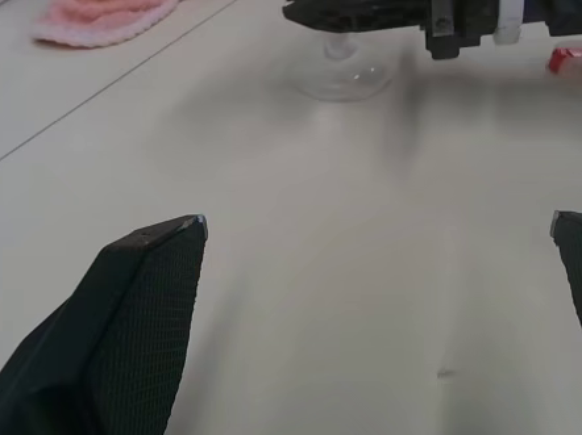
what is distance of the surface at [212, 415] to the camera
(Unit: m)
About 0.149 m

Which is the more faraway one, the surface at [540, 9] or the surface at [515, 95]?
The surface at [515, 95]

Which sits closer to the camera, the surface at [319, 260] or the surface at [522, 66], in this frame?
The surface at [319, 260]

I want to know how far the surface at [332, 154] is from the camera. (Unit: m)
About 0.243 m

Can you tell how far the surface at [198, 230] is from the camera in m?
About 0.101 m

